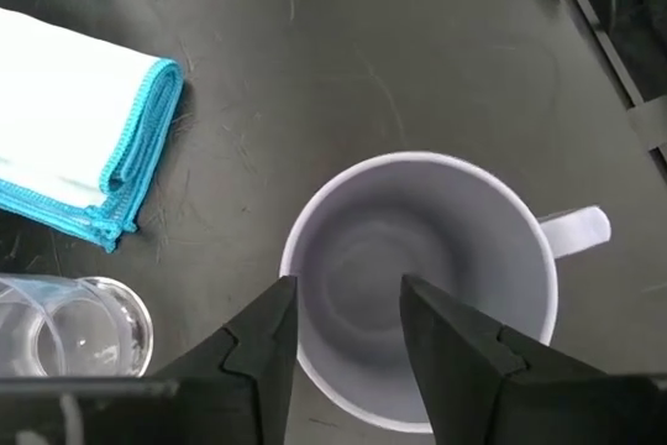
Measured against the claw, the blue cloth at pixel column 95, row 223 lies left.
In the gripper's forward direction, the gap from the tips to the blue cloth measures 8.5 centimeters.
